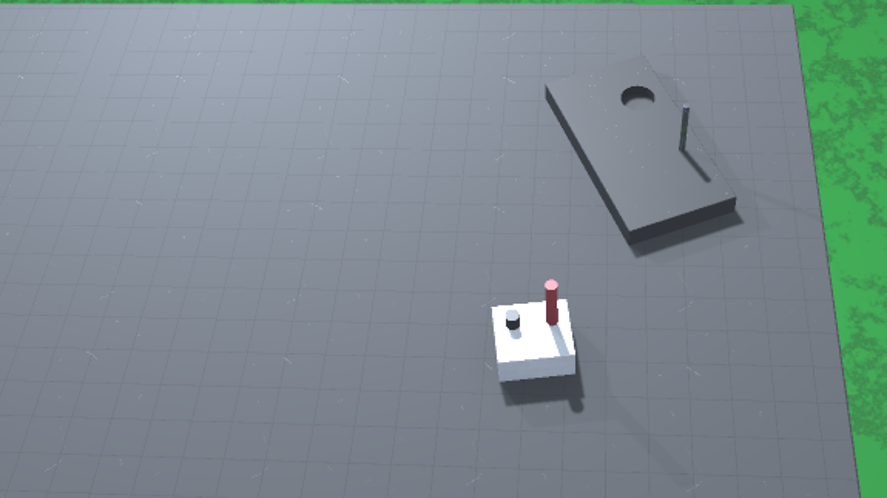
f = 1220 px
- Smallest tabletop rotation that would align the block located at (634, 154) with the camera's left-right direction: 71°
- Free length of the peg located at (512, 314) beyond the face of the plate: 1.3 centimetres
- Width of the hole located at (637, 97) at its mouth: 3.2 centimetres
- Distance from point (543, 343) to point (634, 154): 22.4 centimetres
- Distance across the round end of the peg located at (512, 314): 1.2 centimetres
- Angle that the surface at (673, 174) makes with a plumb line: 90°
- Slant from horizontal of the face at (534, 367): 90°
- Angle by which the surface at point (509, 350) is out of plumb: 90°
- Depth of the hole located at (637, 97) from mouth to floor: 1.1 centimetres
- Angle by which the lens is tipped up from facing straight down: 38°
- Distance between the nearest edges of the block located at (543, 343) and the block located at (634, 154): 9.4 centimetres
